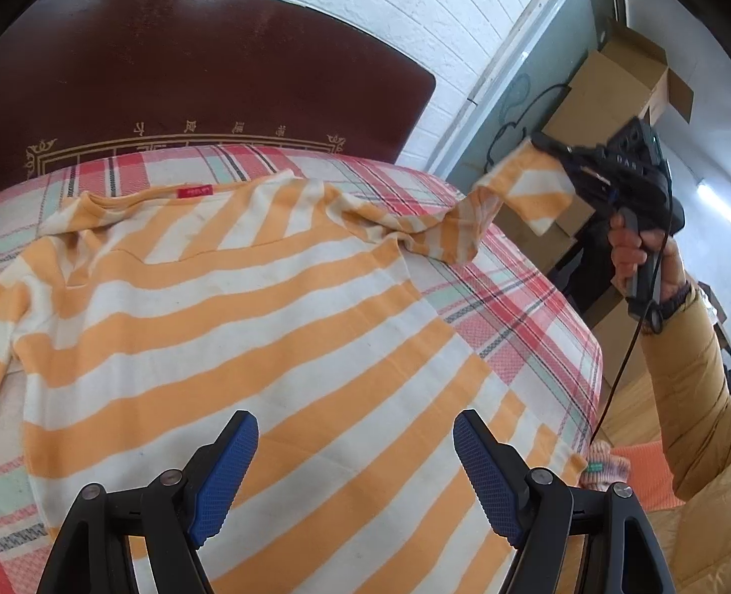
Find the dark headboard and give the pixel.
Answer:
(179, 80)

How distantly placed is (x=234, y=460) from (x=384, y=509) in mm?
98

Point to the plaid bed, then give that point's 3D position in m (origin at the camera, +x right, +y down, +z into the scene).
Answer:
[521, 301], at (0.241, 0.001, 0.437)

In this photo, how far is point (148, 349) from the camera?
139 millimetres

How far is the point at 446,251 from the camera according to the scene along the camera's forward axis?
372 millimetres

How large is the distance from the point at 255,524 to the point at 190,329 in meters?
0.116

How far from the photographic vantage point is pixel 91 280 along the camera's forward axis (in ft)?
0.442

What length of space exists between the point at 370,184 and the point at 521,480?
1.501 ft

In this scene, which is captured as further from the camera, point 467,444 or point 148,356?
point 148,356

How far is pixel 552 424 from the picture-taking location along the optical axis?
10.09 inches

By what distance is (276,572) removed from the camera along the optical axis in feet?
0.303

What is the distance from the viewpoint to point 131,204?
186 millimetres

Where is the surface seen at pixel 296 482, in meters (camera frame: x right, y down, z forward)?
(-0.034, 0.091, 0.130)

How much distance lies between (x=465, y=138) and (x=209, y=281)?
32.84 inches

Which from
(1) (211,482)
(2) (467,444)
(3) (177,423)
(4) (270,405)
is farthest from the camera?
(4) (270,405)

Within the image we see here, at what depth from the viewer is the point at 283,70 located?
340 mm

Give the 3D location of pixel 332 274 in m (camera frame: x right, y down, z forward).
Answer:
(-0.027, -0.019, 0.259)

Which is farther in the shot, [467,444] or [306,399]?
[306,399]

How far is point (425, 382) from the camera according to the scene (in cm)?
22.2
